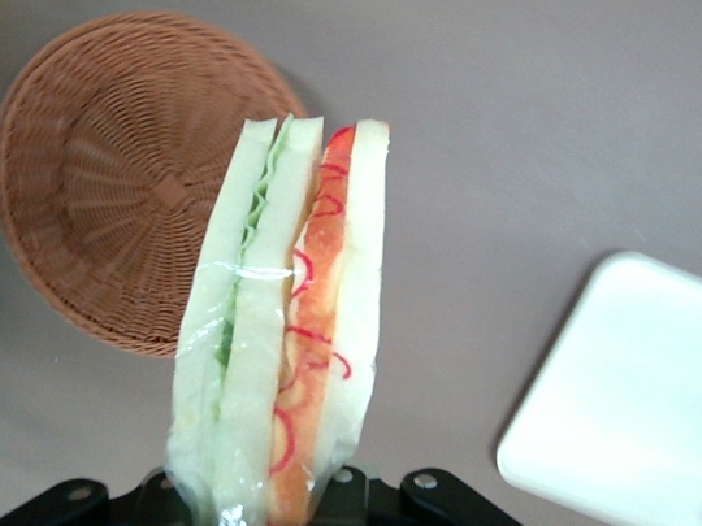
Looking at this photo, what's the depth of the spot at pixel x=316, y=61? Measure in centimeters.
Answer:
44.1 centimeters
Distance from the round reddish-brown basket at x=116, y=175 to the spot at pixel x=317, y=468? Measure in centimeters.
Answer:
43.5 centimeters
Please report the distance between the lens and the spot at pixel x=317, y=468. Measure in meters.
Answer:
0.103 meters
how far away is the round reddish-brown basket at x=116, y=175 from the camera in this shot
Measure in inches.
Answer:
18.2 inches
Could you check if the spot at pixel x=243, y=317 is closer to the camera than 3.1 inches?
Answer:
nope
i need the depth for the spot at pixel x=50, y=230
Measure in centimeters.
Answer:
46.1 centimeters
